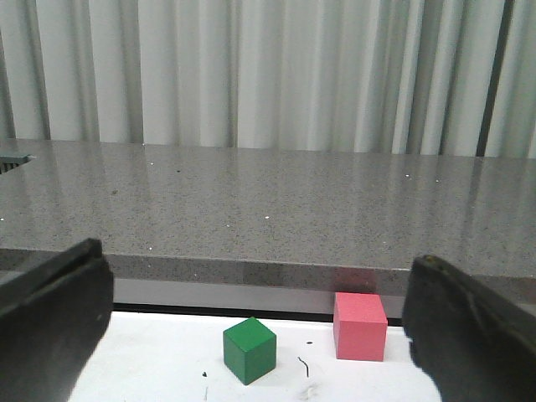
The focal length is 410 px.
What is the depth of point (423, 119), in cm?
115.1
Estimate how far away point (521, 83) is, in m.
1.090
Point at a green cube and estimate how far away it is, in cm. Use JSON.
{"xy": [248, 341], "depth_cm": 49.3}
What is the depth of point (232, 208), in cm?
76.1
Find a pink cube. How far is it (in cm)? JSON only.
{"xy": [360, 320], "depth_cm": 51.6}
